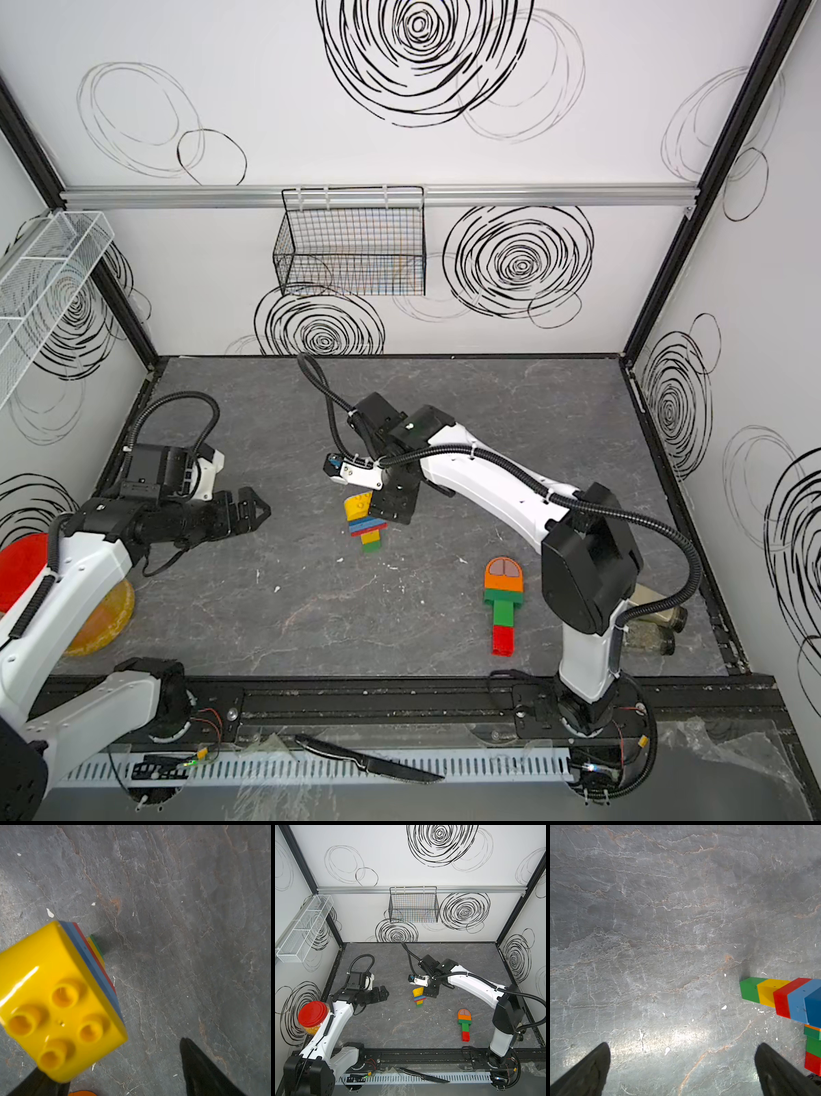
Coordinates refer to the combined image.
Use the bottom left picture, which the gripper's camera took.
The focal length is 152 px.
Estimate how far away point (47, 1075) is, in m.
0.064
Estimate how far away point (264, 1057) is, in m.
0.310
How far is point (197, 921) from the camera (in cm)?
22.3
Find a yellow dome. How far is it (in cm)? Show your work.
Position in the image: (45, 993)
Opposite edges: (11, 946), (89, 1067)
Size in pixels = sqrt((89 - 11)**2 + (1067 - 946)**2) = 144 px
Real size ~ 5.7 cm
Distance from the camera = focal length * real size / size in pixels = 152 * 5.7 / 144 = 6.0 cm
